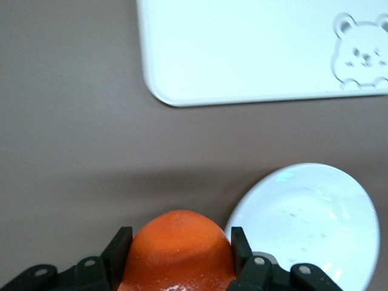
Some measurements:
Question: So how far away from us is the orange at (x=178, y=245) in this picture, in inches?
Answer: 5.3 inches.

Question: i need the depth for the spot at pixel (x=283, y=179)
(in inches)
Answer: 11.2 inches.

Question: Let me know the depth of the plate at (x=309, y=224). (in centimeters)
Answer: 31.4 centimeters.

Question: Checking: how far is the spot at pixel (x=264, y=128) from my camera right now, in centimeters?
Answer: 30.6 centimeters.

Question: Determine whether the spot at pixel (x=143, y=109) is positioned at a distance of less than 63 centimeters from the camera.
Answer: Yes.

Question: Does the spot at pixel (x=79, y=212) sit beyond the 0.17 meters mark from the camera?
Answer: Yes.

